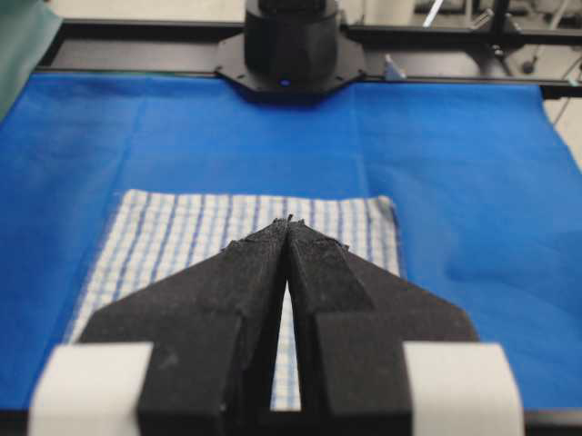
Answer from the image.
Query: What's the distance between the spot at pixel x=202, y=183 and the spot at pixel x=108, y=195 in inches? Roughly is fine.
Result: 4 in
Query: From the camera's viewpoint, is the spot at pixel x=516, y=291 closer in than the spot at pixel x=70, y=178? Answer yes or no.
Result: yes
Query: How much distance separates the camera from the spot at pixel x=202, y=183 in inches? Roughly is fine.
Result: 23 in
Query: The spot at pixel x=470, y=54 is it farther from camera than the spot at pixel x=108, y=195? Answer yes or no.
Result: yes
